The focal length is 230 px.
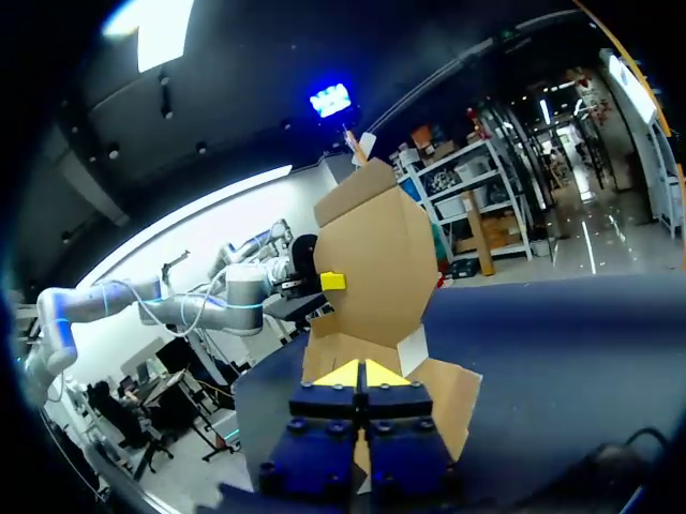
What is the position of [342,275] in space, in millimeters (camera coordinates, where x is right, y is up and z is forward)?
(-24, -1, 326)

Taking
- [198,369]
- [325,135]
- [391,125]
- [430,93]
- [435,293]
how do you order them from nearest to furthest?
[435,293], [198,369], [430,93], [391,125], [325,135]

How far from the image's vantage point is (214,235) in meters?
2.77

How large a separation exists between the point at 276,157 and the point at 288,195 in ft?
2.43

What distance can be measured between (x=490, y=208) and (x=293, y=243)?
8.135ft

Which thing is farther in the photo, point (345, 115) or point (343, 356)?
point (345, 115)

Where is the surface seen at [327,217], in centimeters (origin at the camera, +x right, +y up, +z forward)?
(-4.8, 8.7, 33.5)

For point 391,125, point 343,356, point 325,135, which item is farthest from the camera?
point 325,135

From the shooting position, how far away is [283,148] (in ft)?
10.90

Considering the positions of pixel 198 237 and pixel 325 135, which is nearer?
pixel 198 237

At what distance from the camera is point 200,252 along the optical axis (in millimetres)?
2644

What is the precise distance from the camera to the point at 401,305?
243 mm

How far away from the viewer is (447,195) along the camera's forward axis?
2616mm

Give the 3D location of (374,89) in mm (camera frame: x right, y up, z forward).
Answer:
(221, 2596, 2341)

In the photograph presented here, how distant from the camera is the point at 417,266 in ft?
0.71

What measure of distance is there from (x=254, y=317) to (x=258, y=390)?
0.25 m

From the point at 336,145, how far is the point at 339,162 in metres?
0.34

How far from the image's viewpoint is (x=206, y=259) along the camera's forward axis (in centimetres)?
267.6

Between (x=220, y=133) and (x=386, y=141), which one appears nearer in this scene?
(x=220, y=133)

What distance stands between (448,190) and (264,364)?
8.564 ft

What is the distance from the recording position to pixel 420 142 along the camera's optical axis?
2.45 metres

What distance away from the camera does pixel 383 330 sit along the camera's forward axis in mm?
280

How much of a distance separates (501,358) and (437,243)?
9.139 feet
